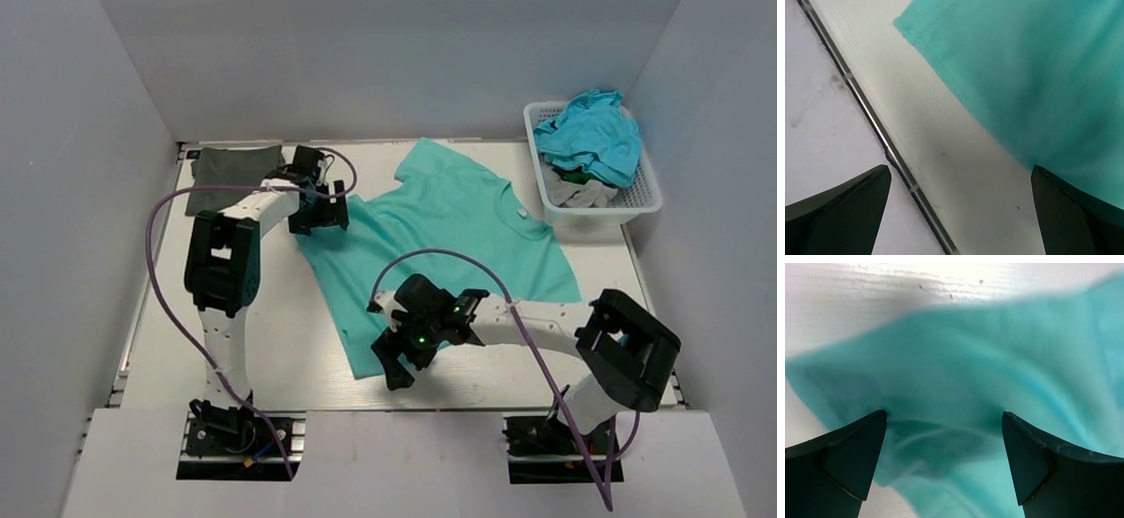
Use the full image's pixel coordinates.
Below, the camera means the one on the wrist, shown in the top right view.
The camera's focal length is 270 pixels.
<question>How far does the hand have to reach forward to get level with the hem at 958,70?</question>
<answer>4.6 cm</answer>
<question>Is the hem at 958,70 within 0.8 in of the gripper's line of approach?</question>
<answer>No</answer>
